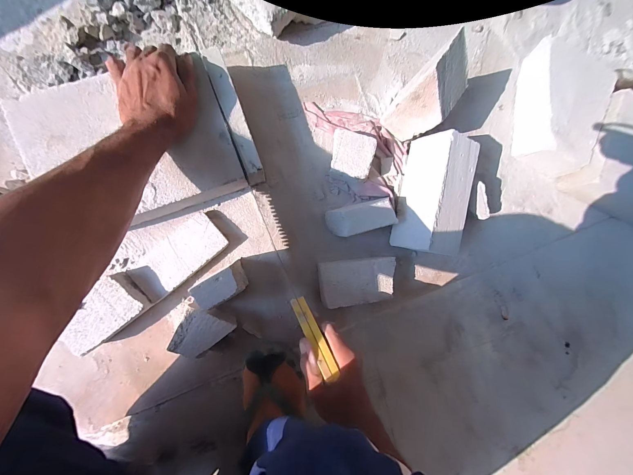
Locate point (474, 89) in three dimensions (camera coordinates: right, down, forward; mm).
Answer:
(312, -292, 536)

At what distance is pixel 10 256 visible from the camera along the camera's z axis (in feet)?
0.598

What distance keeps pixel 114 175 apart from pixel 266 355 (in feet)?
1.170

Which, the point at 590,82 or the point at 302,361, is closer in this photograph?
the point at 302,361

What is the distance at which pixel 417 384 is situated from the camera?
1.759 feet

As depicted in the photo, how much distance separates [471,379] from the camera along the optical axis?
54.4 centimetres

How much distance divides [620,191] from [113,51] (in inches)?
38.76

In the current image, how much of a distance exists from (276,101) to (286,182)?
0.147 metres

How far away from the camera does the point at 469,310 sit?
0.554 m

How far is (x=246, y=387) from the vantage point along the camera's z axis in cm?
45.8

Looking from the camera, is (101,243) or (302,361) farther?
(302,361)

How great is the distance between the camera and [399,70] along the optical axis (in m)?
0.519

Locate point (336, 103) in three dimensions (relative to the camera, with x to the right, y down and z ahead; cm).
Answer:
(3.6, -24.8, 50.2)

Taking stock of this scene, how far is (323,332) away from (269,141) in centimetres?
33.8

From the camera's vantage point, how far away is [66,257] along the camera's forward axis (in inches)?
8.45

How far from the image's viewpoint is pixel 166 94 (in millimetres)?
349

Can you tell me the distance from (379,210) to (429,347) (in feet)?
1.005

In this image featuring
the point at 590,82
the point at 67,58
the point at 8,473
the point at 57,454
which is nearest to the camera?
the point at 8,473

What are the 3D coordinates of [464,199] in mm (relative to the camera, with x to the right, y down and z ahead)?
(243, -63, 447)

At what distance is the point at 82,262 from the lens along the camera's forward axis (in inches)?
8.97

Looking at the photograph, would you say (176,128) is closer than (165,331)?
Yes

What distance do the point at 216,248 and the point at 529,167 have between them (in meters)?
0.630

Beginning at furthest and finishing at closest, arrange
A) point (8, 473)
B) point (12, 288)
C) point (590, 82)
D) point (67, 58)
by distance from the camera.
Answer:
point (590, 82)
point (67, 58)
point (8, 473)
point (12, 288)
